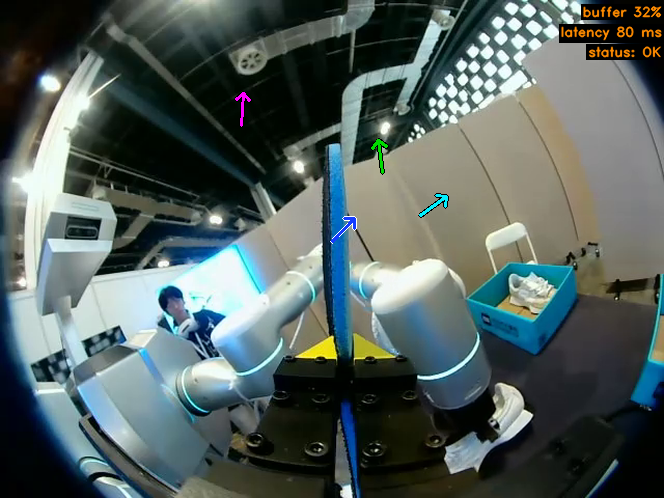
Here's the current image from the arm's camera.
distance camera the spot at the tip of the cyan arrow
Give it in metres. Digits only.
1.84

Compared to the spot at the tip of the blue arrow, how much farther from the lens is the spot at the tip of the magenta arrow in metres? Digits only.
1.14

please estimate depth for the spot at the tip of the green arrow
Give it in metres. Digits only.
5.39

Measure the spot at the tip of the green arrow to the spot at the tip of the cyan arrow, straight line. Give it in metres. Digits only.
4.41

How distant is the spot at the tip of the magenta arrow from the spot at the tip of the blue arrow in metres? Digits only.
3.52

